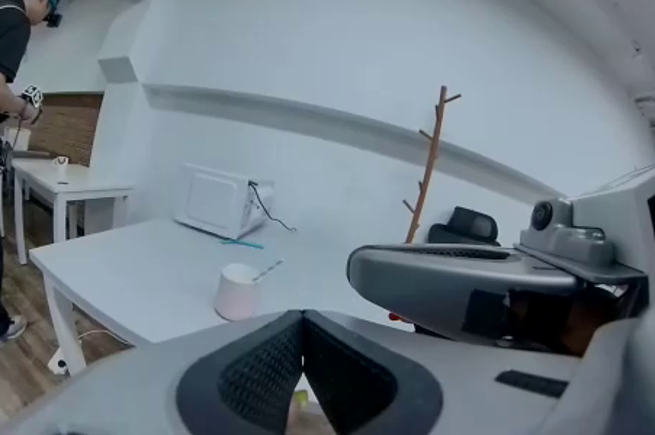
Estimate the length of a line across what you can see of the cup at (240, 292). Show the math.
Actual span ≈ 7.7 cm
Edges: (218, 288), (258, 296)
Apparent span = √((258 − 218)² + (296 − 288)²) = 41 px
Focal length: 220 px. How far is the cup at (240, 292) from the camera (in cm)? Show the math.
Depth = focal length × actual span ÷ apparent span = 220 × 7.7 ÷ 41 = 41.3 cm
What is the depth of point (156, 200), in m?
1.443
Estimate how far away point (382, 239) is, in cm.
129.4
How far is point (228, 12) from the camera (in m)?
1.157
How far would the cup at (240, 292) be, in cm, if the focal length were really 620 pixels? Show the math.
Depth = focal length × actual span ÷ apparent span = 620 × 7.7 ÷ 41 = 116.4 cm
